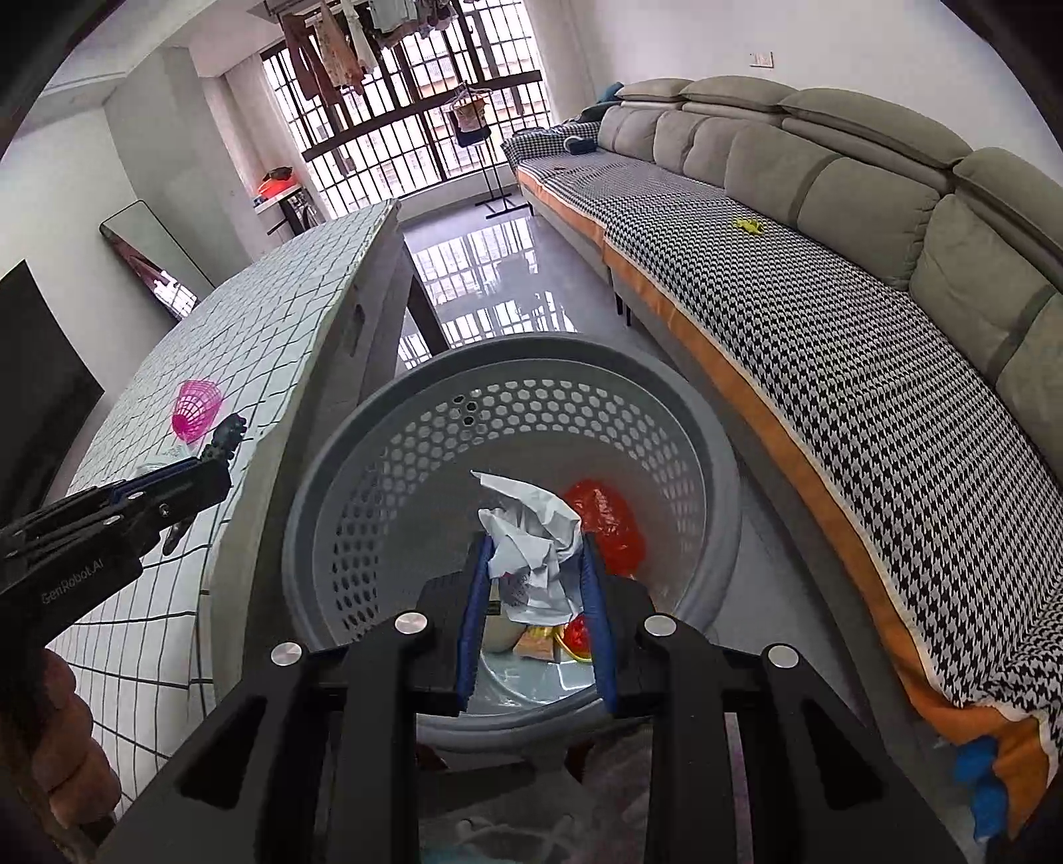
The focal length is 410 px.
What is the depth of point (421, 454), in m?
0.323
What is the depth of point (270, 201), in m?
2.054
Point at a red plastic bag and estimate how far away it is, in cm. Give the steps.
Position in the image: (599, 505)
Edges: (582, 480), (637, 568)
Apparent size = √((637 − 582)² + (568 − 480)²) = 104 px
True size ≈ 8.7 cm
Depth = focal length × true size / apparent size = 410 × 8.7 / 104 = 34.3 cm
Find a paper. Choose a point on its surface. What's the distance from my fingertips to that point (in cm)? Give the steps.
Where the fingertips would meet: pixel (538, 564), depth ≈ 12.9 cm
Paper: pixel (537, 532), depth ≈ 12.1 cm
Ahead = object depth − fingertip depth = 12.1 − 12.9 = -0.8 cm
Right of the fingertips ≈ -0.1 cm
Down from the fingertips ≈ -1.3 cm
Straight-line distance = √(ahead² + right² + down²) = √((-0.8)² + (-0.1)² + (-1.3)²) = 1.5 cm
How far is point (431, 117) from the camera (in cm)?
265.0
